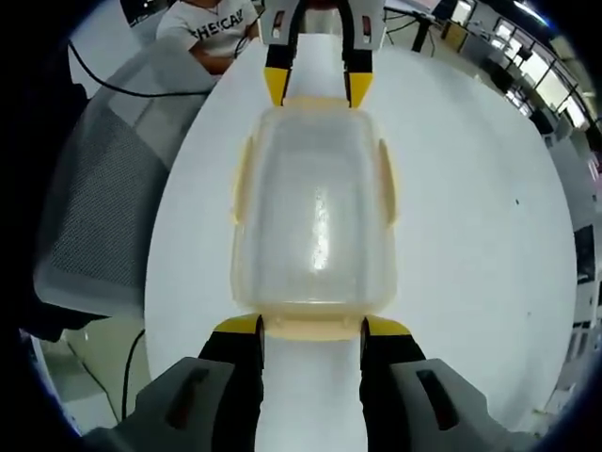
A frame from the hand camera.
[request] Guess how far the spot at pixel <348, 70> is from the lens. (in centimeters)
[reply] 12.7 centimeters
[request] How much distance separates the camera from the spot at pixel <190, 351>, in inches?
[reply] 6.5 inches
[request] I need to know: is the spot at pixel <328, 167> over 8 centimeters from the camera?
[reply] yes
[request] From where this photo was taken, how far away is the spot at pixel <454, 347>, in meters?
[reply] 0.161 meters
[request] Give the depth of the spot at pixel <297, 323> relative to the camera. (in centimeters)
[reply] 11.0 centimeters
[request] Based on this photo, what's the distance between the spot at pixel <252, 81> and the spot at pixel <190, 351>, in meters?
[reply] 0.424 meters
